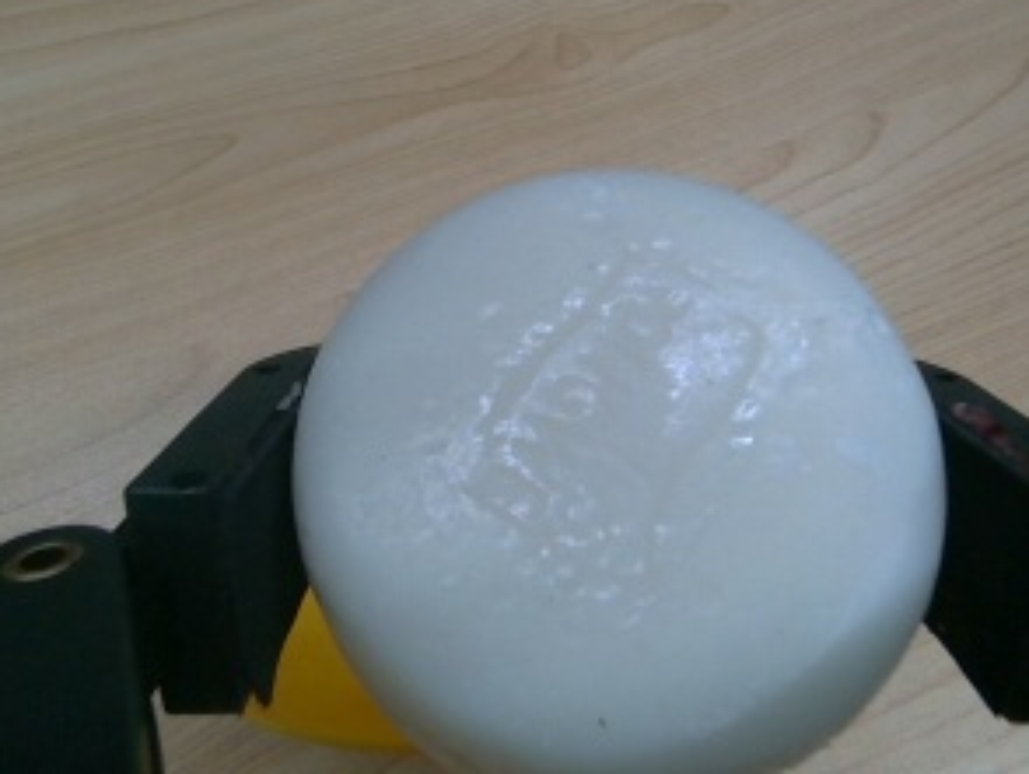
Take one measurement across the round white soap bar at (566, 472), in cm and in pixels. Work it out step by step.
Real size ≈ 6.1 cm
Endpoints: (295, 472), (939, 472)
Size in pixels = 939 - 295 = 644 px
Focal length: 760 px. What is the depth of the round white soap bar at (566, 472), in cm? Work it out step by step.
Depth = focal length × real size / size in pixels = 760 × 6.1 / 644 = 7.2 cm
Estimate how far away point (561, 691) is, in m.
0.062
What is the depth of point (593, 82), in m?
0.232
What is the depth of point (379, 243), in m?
0.203
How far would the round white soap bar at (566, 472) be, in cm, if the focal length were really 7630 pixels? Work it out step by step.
Depth = focal length × real size / size in pixels = 7630 × 6.1 / 644 = 72.3 cm
